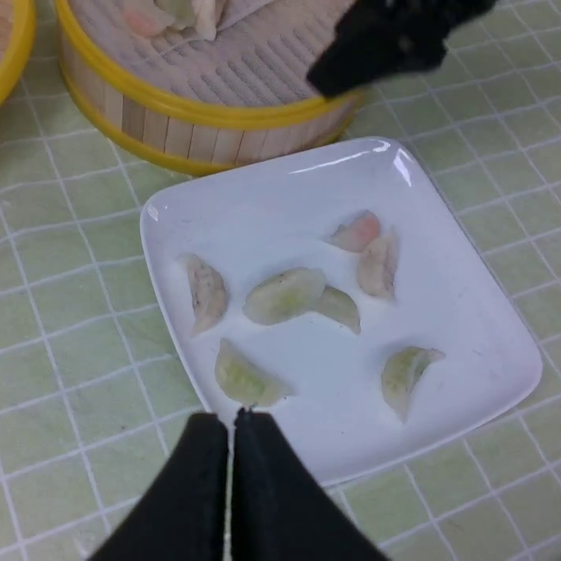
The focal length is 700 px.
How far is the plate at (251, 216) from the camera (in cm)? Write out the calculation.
True size ≈ 23.5 cm
Edges: (278, 159), (403, 460)
Size in pixels = √((403 − 278)² + (460 − 159)²) = 326 px
Depth = focal length × true size ÷ size in pixels = 700 × 23.5 ÷ 326 = 50.5 cm
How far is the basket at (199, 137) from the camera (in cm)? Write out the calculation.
True size ≈ 20.3 cm
Edges: (60, 66), (314, 146)
Size in pixels = √((314 − 60)² + (146 − 66)²) = 266 px
Depth = focal length × true size ÷ size in pixels = 700 × 20.3 ÷ 266 = 53.4 cm
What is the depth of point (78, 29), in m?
0.49
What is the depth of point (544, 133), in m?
0.62
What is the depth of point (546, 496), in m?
0.46
